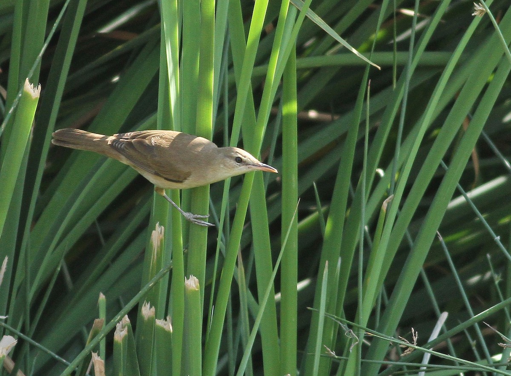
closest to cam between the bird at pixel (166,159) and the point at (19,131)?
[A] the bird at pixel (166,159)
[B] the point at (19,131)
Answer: B
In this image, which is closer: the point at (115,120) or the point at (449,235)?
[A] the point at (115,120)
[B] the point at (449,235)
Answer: A
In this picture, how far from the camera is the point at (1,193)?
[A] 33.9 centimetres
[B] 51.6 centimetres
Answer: B
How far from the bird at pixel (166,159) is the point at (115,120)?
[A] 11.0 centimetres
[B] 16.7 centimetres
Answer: B
